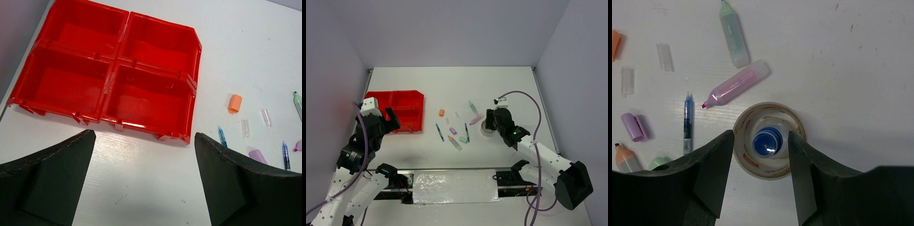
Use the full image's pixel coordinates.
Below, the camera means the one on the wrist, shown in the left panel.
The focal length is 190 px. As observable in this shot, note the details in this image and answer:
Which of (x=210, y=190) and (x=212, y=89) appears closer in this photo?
(x=210, y=190)

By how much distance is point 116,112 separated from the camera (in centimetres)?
40.0

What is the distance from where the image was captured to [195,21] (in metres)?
0.501

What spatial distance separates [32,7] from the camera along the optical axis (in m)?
0.439

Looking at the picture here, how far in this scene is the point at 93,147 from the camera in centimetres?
15.0

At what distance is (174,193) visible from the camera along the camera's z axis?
375 mm

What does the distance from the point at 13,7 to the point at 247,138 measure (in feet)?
1.941

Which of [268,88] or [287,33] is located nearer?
[268,88]

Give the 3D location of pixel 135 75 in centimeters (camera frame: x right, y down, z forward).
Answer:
(-3.1, -8.0, 37.2)

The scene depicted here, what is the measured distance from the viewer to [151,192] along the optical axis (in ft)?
1.208

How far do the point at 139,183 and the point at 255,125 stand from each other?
306 millimetres

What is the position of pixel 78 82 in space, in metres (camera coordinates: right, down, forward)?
(-0.158, -0.070, 0.404)

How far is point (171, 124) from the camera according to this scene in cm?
41.2

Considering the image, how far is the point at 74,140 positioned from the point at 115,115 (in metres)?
0.282

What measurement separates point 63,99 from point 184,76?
0.254m

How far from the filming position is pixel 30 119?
37.0 cm

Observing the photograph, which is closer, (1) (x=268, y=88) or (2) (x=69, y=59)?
(2) (x=69, y=59)
